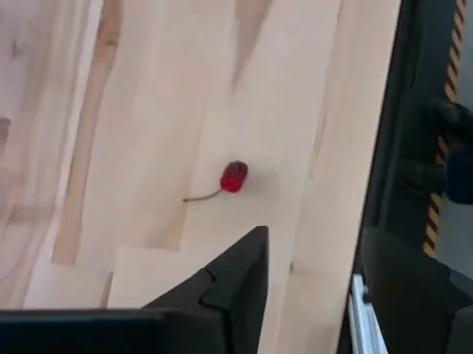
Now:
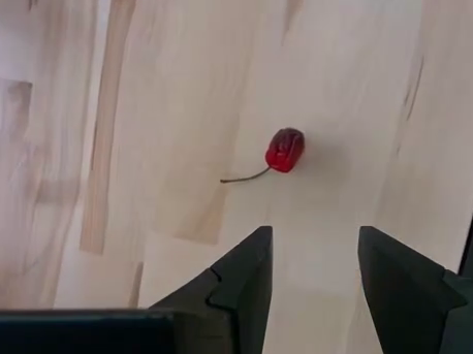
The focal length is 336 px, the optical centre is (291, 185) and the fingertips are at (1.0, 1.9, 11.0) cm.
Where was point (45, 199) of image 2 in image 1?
[18, 220]
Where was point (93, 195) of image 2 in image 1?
[67, 216]
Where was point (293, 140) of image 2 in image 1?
[241, 169]
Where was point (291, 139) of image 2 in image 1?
[239, 169]
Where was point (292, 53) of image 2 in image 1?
[238, 107]
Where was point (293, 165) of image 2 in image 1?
[240, 187]
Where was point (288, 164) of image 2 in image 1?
[236, 186]
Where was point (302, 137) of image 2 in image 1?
[246, 167]
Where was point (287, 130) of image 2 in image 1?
[236, 162]
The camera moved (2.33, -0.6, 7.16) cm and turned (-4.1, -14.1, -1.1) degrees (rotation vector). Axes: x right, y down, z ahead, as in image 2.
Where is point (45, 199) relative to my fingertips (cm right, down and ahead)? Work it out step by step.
In image 1: (18, 220)
Lens distortion: small
Corrected for the turn = (18, 220) rotated by (4.1, 14.1, 1.1) degrees = (135, 189)
Parallax in x = 135 - 45 = 90 px
Pixels from centre = 135 - 291 = -156 px
Depth = (focal length * move right - pixels from centre * move ahead) / parallax = (336 * 2.33 - (-156) * 7.16) / 90 = (782.88 - (-1116.96)) / 90 = 1899.84 / 90 = 21.1 cm
Right of the camera ~ -15.6 cm
Down from the camera ~ 0.9 cm
From the fingertips = (right, down, depth) - fingertips = (-15.6, 0.9, 21.1) - (1.0, 1.9, 11.0) = (-16.6, -1.0, 10.1) cm
Would closing now pinch that exact spot? no
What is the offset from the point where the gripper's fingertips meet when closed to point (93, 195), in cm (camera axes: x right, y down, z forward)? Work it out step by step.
In image 1: (67, 216)
Lens distortion: small
Corrected for the turn = (67, 216) rotated by (4.1, 14.1, 1.1) degrees = (172, 187)
Parallax in x = 172 - 93 = 79 px
Pixels from centre = 172 - 291 = -119 px
Depth = (focal length * move right - pixels from centre * move ahead) / parallax = (336 * 2.33 - (-119) * 7.16) / 79 = (782.88 - (-852.04)) / 79 = 1634.92 / 79 = 20.7 cm
Right of the camera = (x - centre x) * depth / focal length = (93 - 291) * 20.7 / 336 = -12.2 cm
Down from the camera = (y - centre y) * depth / focal length = (195 - 185) * 20.7 / 336 = 0.6 cm
From the fingertips = (right, down, depth) - fingertips = (-12.2, 0.6, 20.7) - (1.0, 1.9, 11.0) = (-13.2, -1.3, 9.7) cm
Would closing now pinch that exact spot? no
